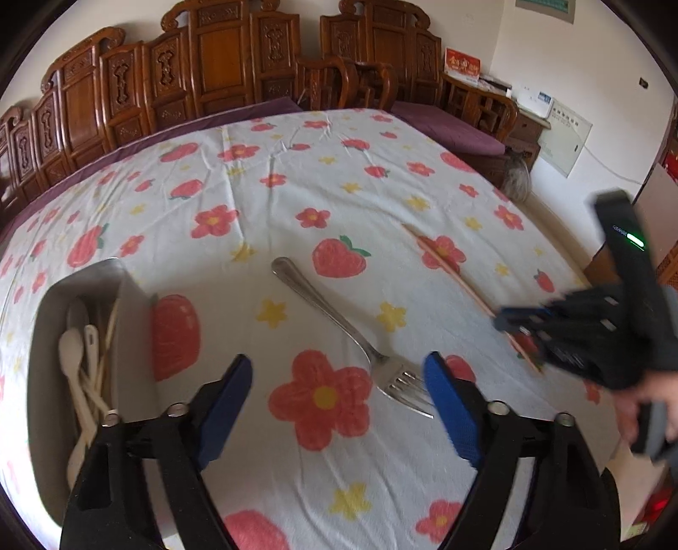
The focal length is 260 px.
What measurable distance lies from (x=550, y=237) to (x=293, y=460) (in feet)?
5.68

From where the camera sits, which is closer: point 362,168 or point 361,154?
point 362,168

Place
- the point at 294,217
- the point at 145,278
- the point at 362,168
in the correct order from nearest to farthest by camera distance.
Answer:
the point at 145,278, the point at 294,217, the point at 362,168

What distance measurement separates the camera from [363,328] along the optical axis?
194mm

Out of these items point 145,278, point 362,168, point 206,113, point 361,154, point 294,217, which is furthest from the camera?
point 206,113

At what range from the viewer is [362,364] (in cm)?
17.7

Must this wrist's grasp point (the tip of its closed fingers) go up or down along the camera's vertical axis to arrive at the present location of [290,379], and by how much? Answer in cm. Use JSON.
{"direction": "down", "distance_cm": 2.7}

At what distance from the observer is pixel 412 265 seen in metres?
0.24

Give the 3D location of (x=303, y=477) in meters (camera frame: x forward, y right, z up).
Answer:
(0.128, -0.021, -0.116)

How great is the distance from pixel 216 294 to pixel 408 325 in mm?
158

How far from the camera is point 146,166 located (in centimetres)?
34.0

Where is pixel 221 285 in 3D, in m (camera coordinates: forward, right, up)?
(0.206, -0.099, 0.002)

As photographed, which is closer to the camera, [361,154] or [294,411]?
[294,411]

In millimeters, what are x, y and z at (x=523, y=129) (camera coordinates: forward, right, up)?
(949, 1003, 865)

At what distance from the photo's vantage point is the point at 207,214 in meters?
0.26

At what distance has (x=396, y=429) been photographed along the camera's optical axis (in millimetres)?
151

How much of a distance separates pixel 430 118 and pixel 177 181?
3.173 feet

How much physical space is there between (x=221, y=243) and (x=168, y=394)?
0.487 feet

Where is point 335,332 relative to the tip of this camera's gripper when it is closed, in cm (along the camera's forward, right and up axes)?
(6.0, -0.2, 0.2)

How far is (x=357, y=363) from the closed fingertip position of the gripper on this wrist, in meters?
0.05

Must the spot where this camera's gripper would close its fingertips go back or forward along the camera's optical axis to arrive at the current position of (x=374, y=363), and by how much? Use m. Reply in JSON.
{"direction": "forward", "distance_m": 0.047}

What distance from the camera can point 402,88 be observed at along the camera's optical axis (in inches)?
40.39

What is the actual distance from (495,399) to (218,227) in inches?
11.86

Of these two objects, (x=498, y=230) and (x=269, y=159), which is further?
(x=269, y=159)

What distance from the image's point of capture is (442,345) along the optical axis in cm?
18.9

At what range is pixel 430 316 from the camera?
0.20 m

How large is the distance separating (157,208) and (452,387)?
1.170ft
